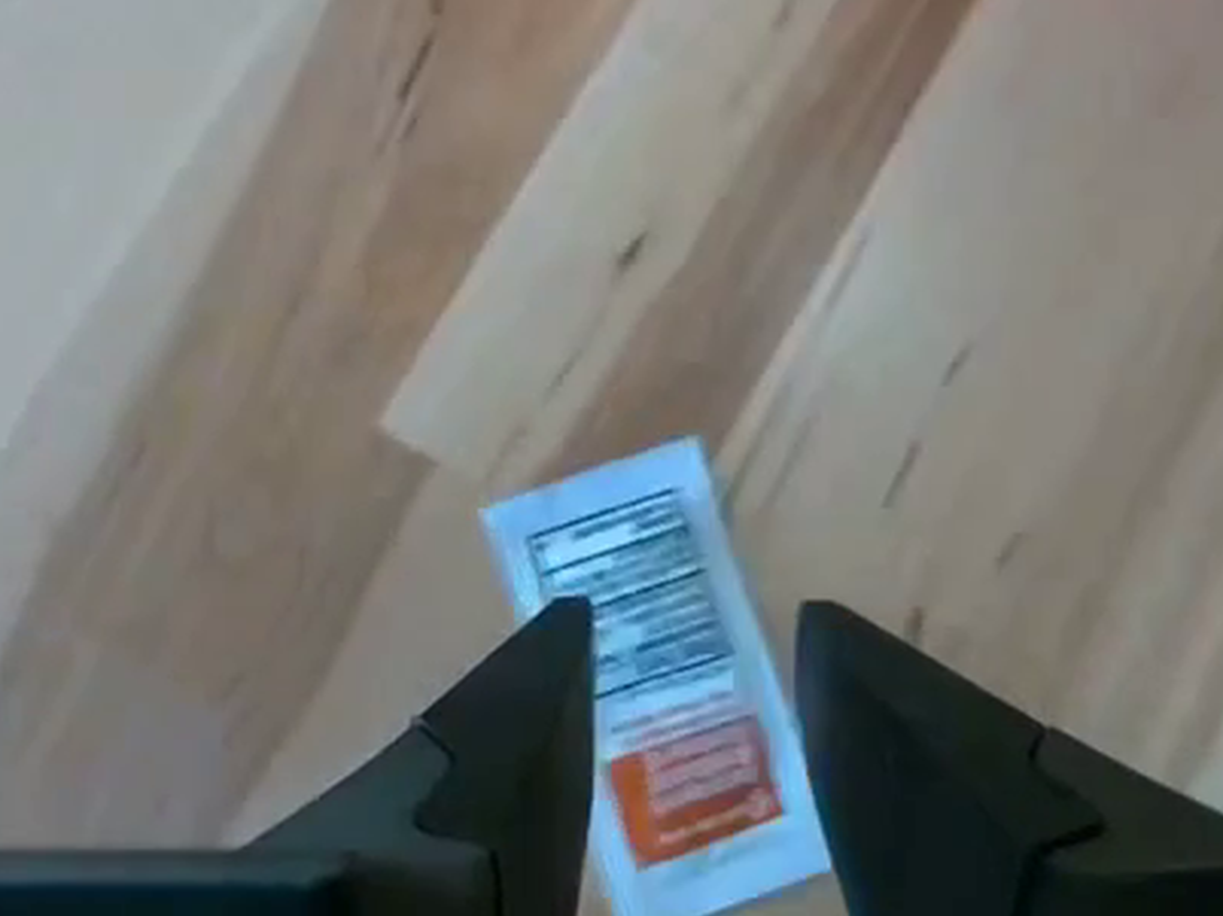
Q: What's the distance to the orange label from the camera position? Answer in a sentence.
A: Judging by eye, the orange label is 13.2 centimetres from the camera.
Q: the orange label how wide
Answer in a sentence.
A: The orange label is approximately 1.4 centimetres in width.
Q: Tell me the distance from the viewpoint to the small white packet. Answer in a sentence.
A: The small white packet sits 13.5 centimetres from the camera.
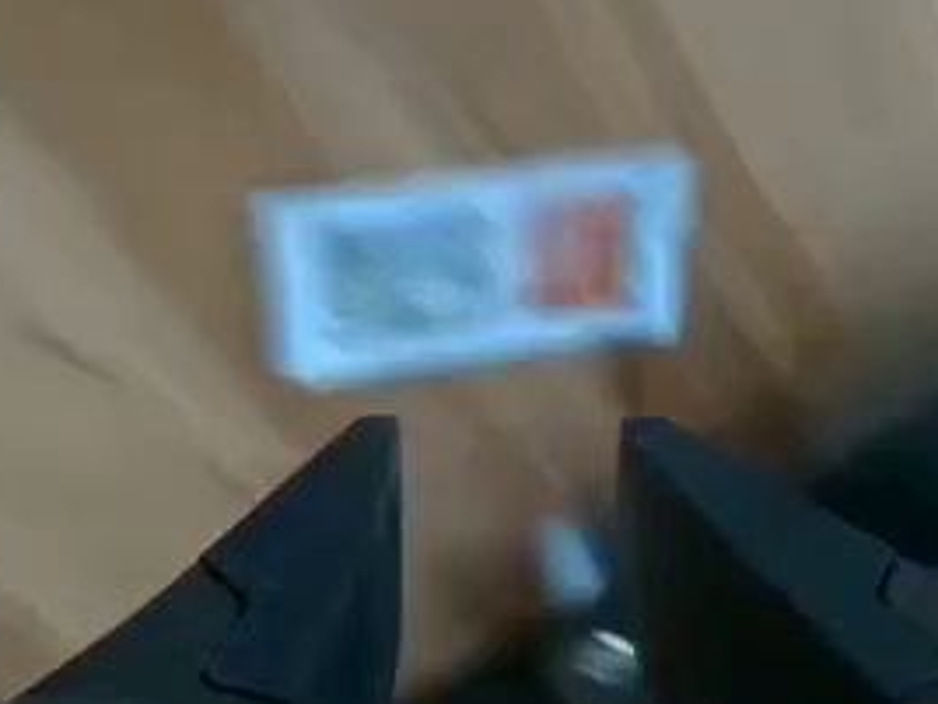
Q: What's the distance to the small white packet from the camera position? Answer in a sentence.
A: Judging by eye, the small white packet is 19.6 centimetres from the camera.
